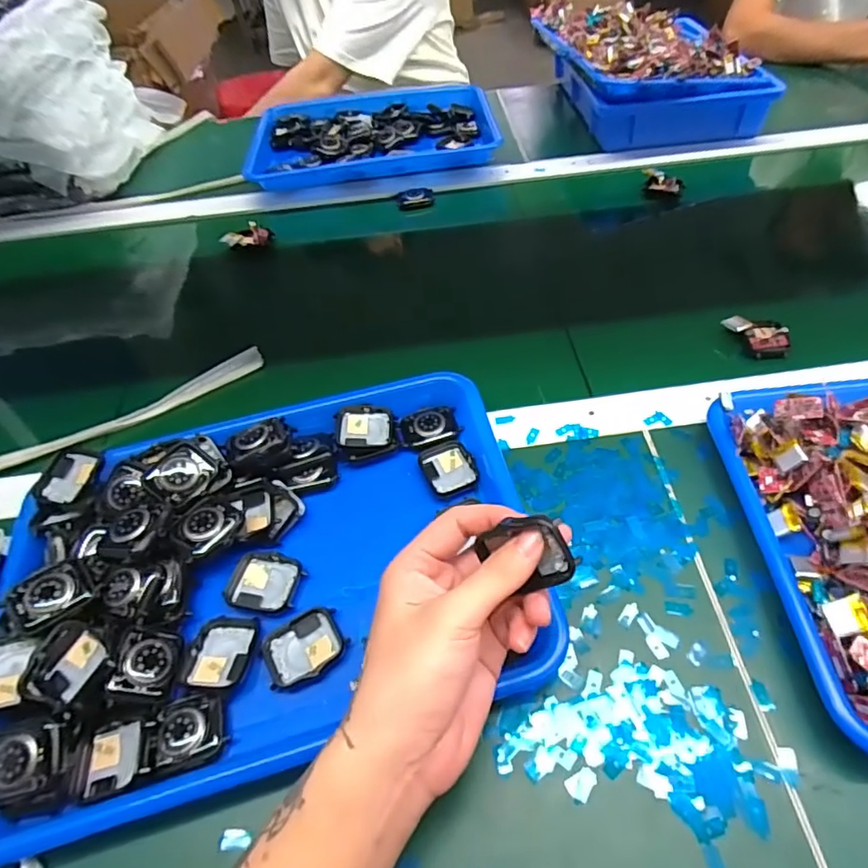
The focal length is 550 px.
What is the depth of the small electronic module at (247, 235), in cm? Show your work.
Endpoints: (219, 238), (273, 234)
Actual size: about 6.5 cm
Size in the image = sqrt((273 - 219)^2 + (238 - 234)^2) = 54 px
Depth = focal length * actual size / size in the image = 550 * 6.5 / 54 = 66.2 cm
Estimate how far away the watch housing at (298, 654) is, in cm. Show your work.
Endpoints: (266, 665), (340, 632)
Actual size: about 4.9 cm
Size in the image = sqrt((340 - 266)^2 + (665 - 632)^2) = 81 px
Depth = focal length * actual size / size in the image = 550 * 4.9 / 81 = 33.3 cm
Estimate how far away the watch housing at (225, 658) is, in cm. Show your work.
Endpoints: (185, 683), (256, 622)
Actual size: about 5.7 cm
Size in the image = sqrt((256 - 185)^2 + (683 - 622)^2) = 94 px
Depth = focal length * actual size / size in the image = 550 * 5.7 / 94 = 33.4 cm
